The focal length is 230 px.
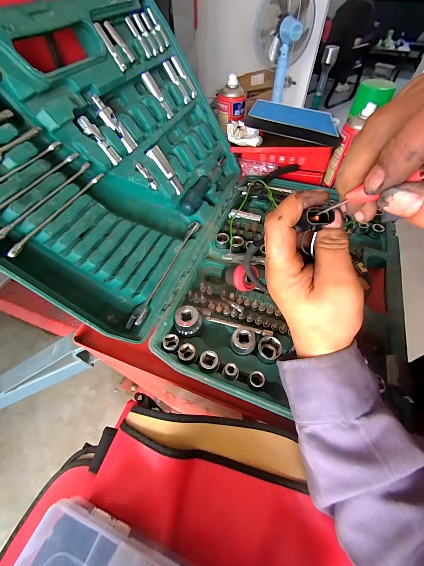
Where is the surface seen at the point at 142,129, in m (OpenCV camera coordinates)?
(-0.104, -0.233, 0.356)

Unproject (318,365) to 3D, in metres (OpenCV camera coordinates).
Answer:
(0.089, 0.069, 0.186)

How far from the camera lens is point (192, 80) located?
0.437 meters

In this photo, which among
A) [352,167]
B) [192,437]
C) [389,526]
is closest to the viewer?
[352,167]

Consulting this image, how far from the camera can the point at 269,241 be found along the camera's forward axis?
171mm

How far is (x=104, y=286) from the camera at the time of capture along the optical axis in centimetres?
31.0

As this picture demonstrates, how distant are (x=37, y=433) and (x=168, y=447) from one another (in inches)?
53.10

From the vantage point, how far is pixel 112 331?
0.284 meters

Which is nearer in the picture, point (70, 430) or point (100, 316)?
point (100, 316)

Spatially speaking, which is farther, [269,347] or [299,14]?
[299,14]

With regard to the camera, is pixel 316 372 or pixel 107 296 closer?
pixel 316 372

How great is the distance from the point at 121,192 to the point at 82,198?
0.229ft

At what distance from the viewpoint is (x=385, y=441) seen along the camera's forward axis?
170mm

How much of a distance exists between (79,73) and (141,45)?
14.6 cm

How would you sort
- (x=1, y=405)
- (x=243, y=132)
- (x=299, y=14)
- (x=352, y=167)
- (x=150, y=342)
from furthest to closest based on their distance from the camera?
(x=299, y=14)
(x=1, y=405)
(x=243, y=132)
(x=150, y=342)
(x=352, y=167)

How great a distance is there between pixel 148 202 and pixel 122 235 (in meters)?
0.093

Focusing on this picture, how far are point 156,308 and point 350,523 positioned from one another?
294mm

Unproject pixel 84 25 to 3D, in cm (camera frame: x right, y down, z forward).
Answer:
(-15.6, -31.6, 29.2)

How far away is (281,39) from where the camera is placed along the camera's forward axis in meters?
1.732

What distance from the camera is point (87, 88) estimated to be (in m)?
0.294

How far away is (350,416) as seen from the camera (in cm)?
17.9

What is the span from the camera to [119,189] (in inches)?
13.21

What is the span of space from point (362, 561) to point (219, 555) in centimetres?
11.9
